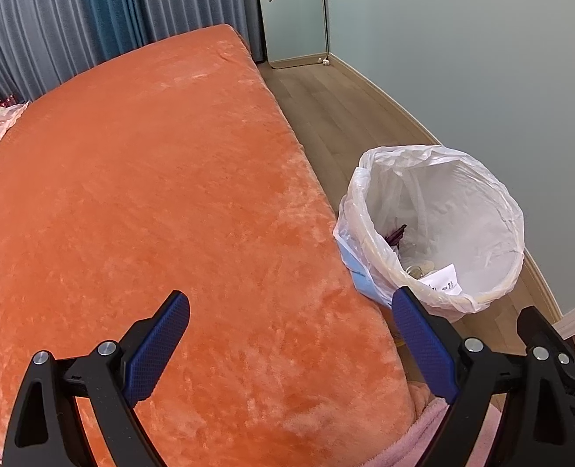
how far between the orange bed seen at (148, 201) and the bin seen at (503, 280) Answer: 19.3 inches.
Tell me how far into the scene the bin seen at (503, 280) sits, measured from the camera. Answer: 9.2 inches.
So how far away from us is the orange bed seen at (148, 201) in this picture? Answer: 14.6 inches.
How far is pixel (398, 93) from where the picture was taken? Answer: 47.9 inches.
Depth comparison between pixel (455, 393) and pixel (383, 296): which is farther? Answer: Pixel (383, 296).
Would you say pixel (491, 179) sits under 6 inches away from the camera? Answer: No.
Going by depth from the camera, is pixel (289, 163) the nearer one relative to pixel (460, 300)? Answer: No.
